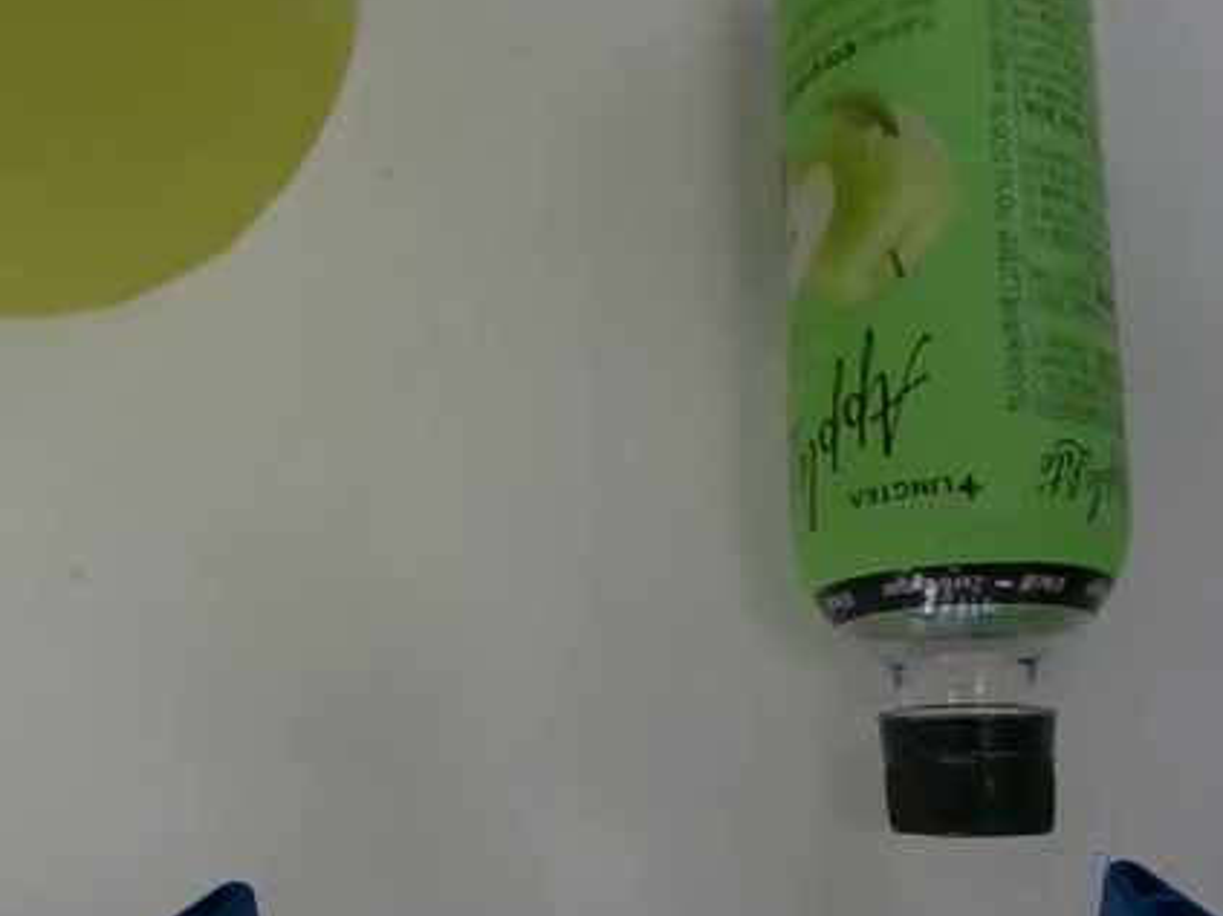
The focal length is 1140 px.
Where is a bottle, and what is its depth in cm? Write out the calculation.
Location: (955, 394)
Edge pixels: (791, 299), (1112, 290)
Apparent size = √((1112 − 791)² + (299 − 290)²) = 321 px
True size ≈ 5.8 cm
Distance = focal length × true size / apparent size = 1140 × 5.8 / 321 = 20.6 cm
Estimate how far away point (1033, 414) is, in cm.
18.8
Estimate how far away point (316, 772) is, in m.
0.257
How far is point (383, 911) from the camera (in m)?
0.249
